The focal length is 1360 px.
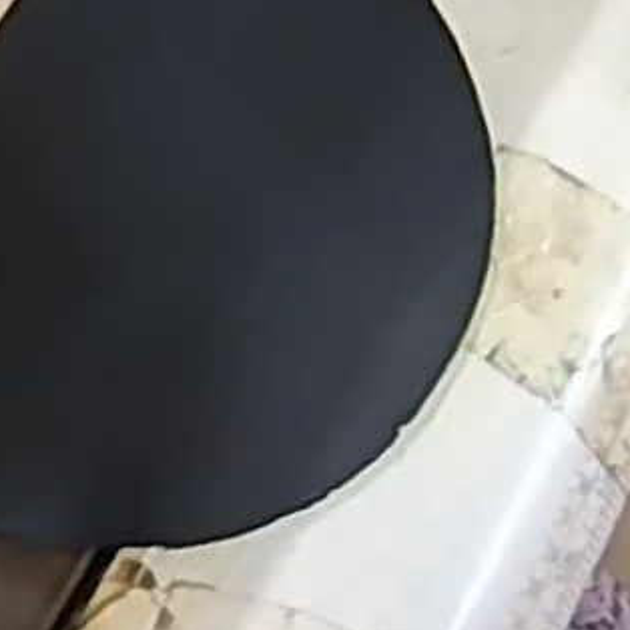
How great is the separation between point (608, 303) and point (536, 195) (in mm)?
35

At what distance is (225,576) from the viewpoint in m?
0.348

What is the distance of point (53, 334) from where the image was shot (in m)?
0.355

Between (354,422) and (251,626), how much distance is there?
5.7cm

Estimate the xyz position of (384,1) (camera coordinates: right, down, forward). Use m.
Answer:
(0.020, -0.090, 0.388)

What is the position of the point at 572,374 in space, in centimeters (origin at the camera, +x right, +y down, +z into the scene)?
(6.8, 1.5, 37.6)

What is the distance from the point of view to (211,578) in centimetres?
34.7

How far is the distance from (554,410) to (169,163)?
0.122 meters

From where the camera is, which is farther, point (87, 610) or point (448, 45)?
point (448, 45)

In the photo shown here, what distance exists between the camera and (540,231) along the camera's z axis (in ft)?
1.257

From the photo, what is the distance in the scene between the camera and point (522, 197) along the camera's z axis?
15.13 inches

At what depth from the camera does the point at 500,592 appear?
14.43 inches

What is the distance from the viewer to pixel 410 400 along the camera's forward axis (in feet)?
1.174

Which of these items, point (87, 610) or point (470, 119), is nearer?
point (87, 610)

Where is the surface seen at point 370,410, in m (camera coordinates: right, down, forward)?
(0.014, 0.024, 0.357)

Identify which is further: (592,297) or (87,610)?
(592,297)

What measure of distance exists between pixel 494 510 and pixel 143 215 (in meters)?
0.120

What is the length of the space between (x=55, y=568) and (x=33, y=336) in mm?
60

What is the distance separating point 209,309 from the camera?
363 mm

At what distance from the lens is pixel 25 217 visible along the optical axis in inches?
14.05

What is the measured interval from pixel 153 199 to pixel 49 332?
1.80 inches
